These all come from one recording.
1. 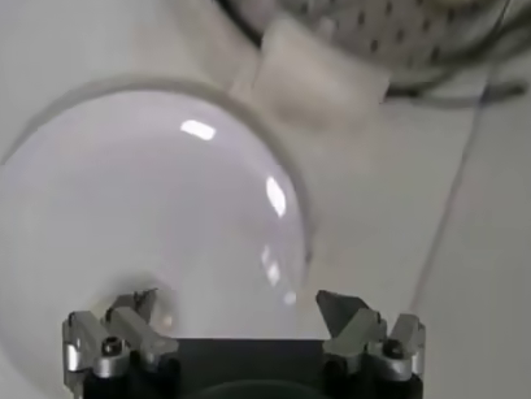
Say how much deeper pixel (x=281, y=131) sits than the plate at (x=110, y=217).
Pixel (x=281, y=131) is 6.3 cm farther back.
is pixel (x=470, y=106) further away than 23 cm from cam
Yes
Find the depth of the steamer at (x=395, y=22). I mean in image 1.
Roughly 34.8 cm.
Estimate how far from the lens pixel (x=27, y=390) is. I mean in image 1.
38.4 cm from the camera.
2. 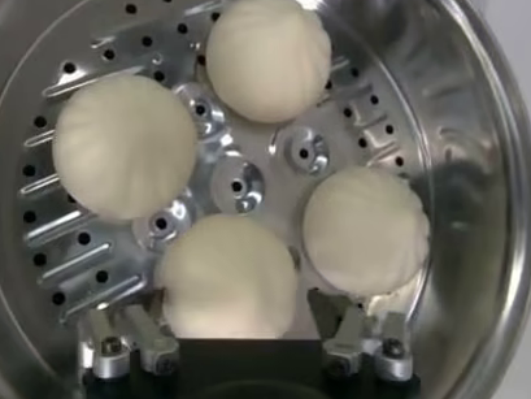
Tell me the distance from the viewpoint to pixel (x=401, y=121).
Looks like 30.6 cm.
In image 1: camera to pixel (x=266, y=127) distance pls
Close to 46.4 cm.
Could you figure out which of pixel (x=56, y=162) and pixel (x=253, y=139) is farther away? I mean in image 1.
Pixel (x=253, y=139) is further away.
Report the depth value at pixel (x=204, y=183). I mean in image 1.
About 43.2 cm from the camera.
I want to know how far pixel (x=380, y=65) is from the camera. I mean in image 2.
Pixel (x=380, y=65) sits about 30.4 cm away.
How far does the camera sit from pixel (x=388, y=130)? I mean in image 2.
Pixel (x=388, y=130) sits about 30.5 cm away.
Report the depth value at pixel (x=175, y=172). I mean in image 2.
It's about 23.2 cm away.
